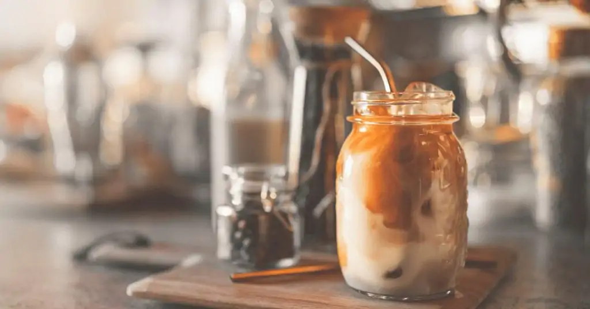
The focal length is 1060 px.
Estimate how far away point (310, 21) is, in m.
0.813
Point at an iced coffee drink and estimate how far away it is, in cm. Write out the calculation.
Location: (401, 196)
Edges: (400, 299), (409, 86)
Size in pixels = √((409 − 400)² + (299 − 86)²) = 213 px
Actual size ≈ 13.4 cm
Depth = focal length × actual size / size in pixels = 1060 × 13.4 / 213 = 66.7 cm
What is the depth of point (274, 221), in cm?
76.4
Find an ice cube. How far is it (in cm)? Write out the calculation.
Location: (422, 96)
Edges: (403, 90), (441, 107)
Size in pixels = √((441 − 403)² + (107 − 90)²) = 42 px
Actual size ≈ 2.6 cm
Depth = focal length × actual size / size in pixels = 1060 × 2.6 / 42 = 65.6 cm
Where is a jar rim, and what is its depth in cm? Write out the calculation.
Location: (401, 97)
Edges: (352, 98), (454, 97)
Size in pixels = √((454 − 352)² + (98 − 97)²) = 102 px
Actual size ≈ 6.5 cm
Depth = focal length × actual size / size in pixels = 1060 × 6.5 / 102 = 67.5 cm
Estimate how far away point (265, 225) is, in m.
0.762
